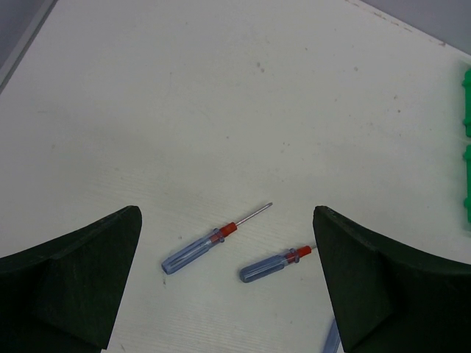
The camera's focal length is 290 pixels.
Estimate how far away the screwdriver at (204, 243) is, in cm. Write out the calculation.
Actual size ≈ 16.1 cm
Endpoints: (163, 269), (271, 202)
Apparent size = √((271 - 163)² + (269 - 202)²) = 127 px
Distance from the camera = focal length · actual size / apparent size = 290 · 16.1 / 127 = 36.8 cm
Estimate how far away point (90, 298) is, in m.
0.10
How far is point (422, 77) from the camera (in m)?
0.53
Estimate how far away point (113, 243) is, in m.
0.12
